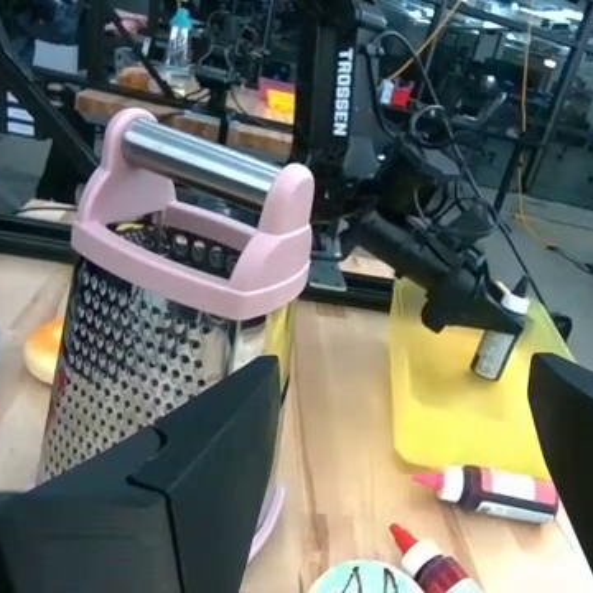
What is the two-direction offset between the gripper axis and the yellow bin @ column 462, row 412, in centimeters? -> Shift 8.5 cm to the right and 24.5 cm down.
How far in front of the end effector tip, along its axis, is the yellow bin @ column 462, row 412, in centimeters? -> 36.2 cm forward.
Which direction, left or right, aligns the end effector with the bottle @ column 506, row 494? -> It's right for the bottle @ column 506, row 494.
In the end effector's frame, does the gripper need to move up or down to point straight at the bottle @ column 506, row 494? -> For pointing at the bottle @ column 506, row 494, the required vertical shift in the tool frame is down.
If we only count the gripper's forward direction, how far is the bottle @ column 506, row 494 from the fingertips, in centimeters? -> It's 23.9 cm.
